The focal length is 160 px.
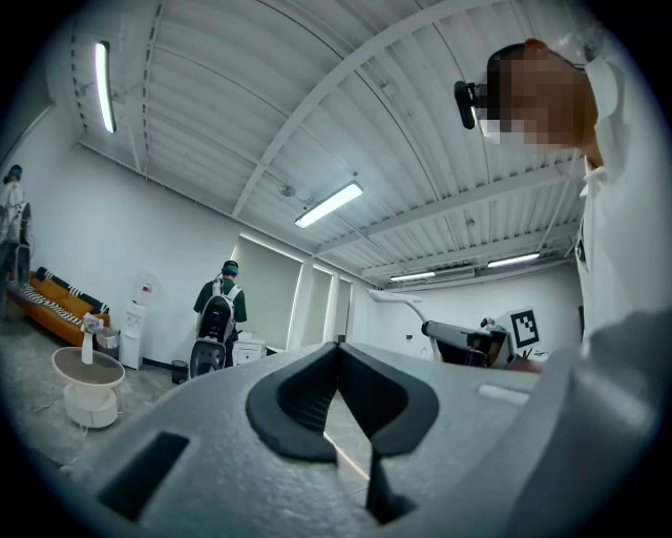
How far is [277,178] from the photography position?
73.60 inches

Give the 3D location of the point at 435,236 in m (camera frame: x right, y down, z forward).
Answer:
(1.856, -0.521, 2.693)

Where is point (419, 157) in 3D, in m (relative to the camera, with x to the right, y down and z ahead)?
(0.890, -1.163, 1.403)

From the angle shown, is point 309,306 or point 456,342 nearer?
point 456,342

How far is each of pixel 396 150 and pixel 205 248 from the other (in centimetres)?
309.2

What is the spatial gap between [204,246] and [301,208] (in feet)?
5.856

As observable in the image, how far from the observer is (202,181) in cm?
189.7

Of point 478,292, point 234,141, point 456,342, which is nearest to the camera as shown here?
point 456,342

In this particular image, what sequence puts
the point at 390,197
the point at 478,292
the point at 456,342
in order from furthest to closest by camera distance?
the point at 478,292
the point at 390,197
the point at 456,342

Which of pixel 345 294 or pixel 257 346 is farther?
pixel 345 294

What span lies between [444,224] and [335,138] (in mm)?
2157

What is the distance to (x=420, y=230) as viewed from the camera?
2.608m

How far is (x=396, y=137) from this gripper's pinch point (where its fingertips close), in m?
1.846

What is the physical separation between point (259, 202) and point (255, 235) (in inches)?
31.28

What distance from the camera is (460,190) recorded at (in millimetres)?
1659

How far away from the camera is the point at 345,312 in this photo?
4489 mm

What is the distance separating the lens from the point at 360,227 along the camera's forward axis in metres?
2.793

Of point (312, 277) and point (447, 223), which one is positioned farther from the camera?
point (312, 277)

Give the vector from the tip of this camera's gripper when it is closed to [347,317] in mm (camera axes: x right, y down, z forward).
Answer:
(279, 1518, 4376)

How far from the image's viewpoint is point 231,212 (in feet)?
7.890

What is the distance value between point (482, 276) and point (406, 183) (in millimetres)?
3335

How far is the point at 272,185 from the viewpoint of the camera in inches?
80.77

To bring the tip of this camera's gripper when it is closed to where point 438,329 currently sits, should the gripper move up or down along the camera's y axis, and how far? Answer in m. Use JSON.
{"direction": "down", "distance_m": 0.045}

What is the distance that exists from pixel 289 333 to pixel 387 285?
3.258m

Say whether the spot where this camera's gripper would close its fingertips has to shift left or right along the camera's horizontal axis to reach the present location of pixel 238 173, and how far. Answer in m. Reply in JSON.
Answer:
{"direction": "left", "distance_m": 1.385}

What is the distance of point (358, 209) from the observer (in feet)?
7.785

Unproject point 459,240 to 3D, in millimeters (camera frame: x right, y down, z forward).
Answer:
(2391, -476, 2626)
